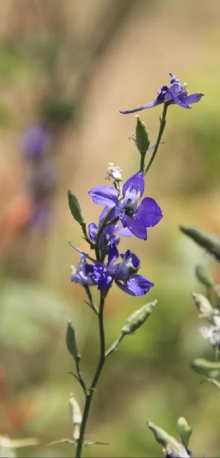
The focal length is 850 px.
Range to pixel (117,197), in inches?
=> about 10.8 inches
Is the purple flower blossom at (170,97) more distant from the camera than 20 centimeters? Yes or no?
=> yes
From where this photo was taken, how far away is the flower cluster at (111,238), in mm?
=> about 284 millimeters
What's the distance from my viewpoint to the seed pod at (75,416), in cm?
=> about 30.0 centimeters
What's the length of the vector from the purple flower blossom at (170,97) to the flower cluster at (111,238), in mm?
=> about 50 millimeters
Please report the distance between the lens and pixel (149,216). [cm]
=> about 27.0 centimeters
